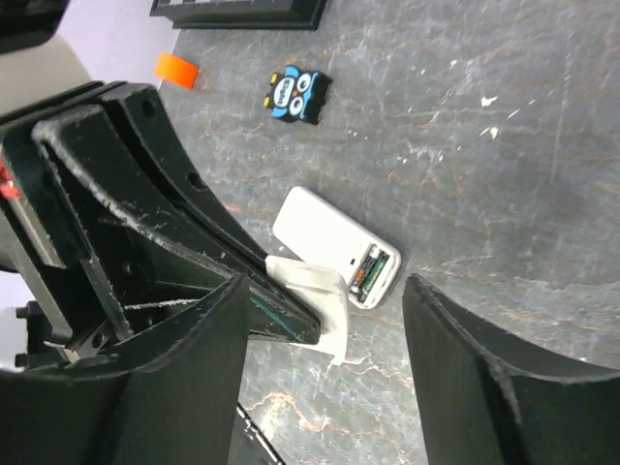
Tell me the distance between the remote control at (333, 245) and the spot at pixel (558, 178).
roughly 17.3cm
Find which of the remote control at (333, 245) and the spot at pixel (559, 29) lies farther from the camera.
the remote control at (333, 245)
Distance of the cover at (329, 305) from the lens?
roughly 16.6cm
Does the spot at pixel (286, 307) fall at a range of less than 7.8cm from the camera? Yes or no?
no
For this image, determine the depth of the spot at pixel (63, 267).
roughly 14.9cm
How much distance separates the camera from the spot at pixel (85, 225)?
roughly 14.9cm
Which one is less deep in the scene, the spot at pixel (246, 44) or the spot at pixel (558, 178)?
the spot at pixel (558, 178)
